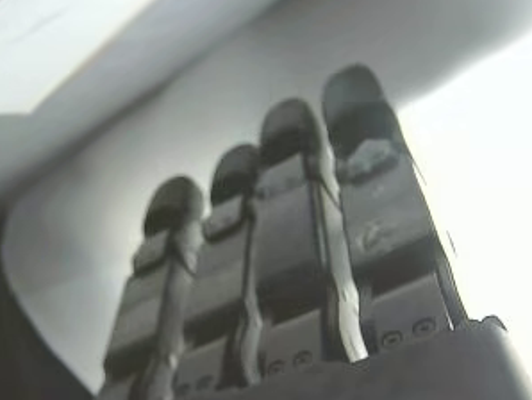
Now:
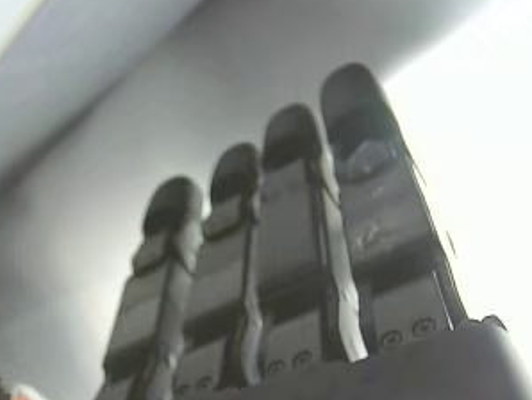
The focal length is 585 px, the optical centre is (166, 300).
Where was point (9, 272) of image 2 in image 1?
[62, 237]
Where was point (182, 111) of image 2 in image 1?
[256, 92]
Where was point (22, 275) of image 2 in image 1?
[74, 241]
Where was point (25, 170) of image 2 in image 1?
[91, 139]
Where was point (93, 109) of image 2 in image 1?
[167, 85]
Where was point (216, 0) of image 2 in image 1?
out of view
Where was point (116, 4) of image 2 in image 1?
out of view
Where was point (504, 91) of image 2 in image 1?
out of view
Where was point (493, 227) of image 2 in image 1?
out of view
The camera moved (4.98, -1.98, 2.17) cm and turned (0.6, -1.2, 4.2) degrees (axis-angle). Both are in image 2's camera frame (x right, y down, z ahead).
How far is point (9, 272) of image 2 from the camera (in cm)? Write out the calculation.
In image 1: (62, 237)
Lens distortion: small
Without the rotation = (62, 237) rotated by (-0.6, 1.2, -4.2) degrees = (71, 251)
Shift in x = 71 - 9 = 62 px
Pixels from centre = 71 - 166 = -95 px
Depth = (focal length * move right - pixels from centre * move ahead) / shift = (585 * 4.98 - (-95) * 2.17) / 62 = (2913.3 - (-206.15)) / 62 = 3119.45 / 62 = 50.3 cm
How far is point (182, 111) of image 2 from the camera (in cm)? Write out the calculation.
In image 1: (256, 92)
Lens distortion: small
Without the rotation = (256, 92) rotated by (-0.6, 1.2, -4.2) degrees = (253, 92)
Shift in x = 253 - 182 = 71 px
Pixels from centre = 253 - 166 = 87 px
Depth = (focal length * move right - pixels from centre * move ahead) / shift = (585 * 4.98 - 87 * 2.17) / 71 = (2913.3 - 188.79) / 71 = 2724.51 / 71 = 38.4 cm
